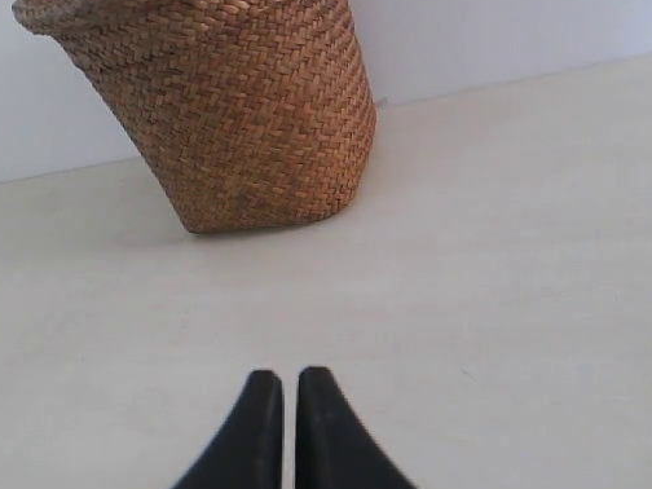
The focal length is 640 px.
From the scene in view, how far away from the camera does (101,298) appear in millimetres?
560

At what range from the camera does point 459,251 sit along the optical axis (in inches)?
17.62

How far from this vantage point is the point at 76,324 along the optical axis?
53.8cm

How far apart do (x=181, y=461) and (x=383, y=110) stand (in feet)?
1.406

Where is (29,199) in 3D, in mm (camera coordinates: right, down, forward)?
(-392, -59, 826)

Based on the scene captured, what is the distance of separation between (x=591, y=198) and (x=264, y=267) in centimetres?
24.4

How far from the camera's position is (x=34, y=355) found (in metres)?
0.520

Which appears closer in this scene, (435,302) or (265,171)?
(435,302)

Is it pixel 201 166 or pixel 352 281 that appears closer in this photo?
pixel 352 281

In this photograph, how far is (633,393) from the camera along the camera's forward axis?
1.045 feet

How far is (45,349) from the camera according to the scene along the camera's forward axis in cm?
52.1

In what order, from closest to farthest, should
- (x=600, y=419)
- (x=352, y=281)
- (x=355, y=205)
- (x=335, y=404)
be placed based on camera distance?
(x=335, y=404) < (x=600, y=419) < (x=352, y=281) < (x=355, y=205)

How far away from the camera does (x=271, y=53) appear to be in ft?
1.436

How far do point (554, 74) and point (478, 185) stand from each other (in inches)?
7.10

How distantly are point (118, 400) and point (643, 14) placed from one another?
20.67 inches

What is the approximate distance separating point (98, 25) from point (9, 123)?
49.5 centimetres

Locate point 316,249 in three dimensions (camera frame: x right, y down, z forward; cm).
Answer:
(-0.8, 0.4, 50.9)

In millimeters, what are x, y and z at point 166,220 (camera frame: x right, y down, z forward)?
(-162, -24, 640)

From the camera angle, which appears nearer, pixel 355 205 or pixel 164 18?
pixel 164 18

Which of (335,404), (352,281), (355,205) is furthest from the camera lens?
(355,205)

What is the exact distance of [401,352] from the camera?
1.277ft

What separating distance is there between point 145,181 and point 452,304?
0.458 m

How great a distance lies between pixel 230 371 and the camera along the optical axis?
16.69 inches
